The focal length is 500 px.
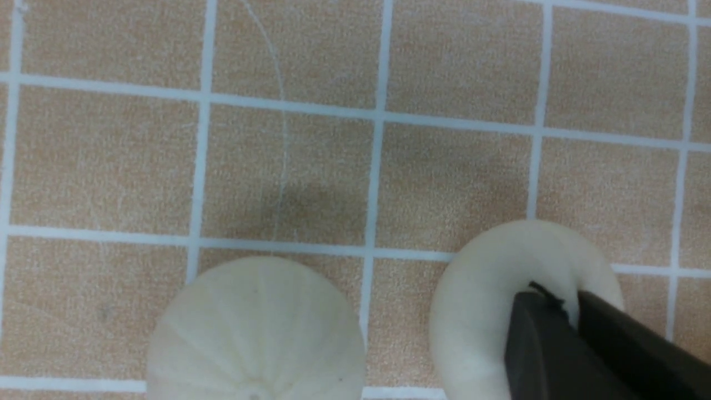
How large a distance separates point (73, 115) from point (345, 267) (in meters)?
0.083

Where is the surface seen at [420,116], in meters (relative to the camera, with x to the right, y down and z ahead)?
(0.018, -0.026, 0.145)

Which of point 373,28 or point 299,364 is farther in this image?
point 373,28

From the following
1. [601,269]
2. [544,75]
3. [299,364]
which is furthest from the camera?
[544,75]

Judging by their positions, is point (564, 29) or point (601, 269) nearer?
point (601, 269)

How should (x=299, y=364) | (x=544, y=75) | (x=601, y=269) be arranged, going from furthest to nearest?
(x=544, y=75)
(x=601, y=269)
(x=299, y=364)

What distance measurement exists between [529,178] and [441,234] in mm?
31

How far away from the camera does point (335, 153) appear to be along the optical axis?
142 mm

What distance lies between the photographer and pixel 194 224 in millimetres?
136

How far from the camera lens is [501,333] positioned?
0.389ft

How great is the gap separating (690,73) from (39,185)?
191mm

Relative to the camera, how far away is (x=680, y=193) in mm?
156

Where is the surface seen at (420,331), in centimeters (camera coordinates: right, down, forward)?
(1.8, 3.6, 14.5)

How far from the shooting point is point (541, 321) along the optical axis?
0.101m

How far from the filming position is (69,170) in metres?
0.132

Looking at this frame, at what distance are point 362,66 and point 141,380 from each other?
105 mm

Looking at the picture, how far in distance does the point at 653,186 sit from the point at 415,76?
0.267ft

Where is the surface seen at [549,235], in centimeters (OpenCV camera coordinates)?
(4.9, 0.7, 12.9)

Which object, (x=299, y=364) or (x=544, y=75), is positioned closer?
(x=299, y=364)

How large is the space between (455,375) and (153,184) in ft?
0.303

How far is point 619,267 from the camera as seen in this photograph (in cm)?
15.3

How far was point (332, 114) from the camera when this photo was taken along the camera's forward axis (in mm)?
141

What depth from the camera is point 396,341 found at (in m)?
0.144
